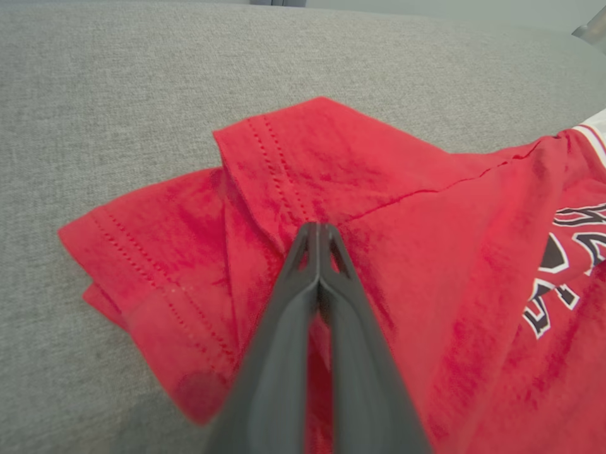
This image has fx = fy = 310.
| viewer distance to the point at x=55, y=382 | 4 inches. |
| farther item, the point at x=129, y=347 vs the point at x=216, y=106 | The point at x=216, y=106. |
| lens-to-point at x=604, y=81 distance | 14 inches. |
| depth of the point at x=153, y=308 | 4 inches. |
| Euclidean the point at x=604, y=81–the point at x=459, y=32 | 9 inches. |
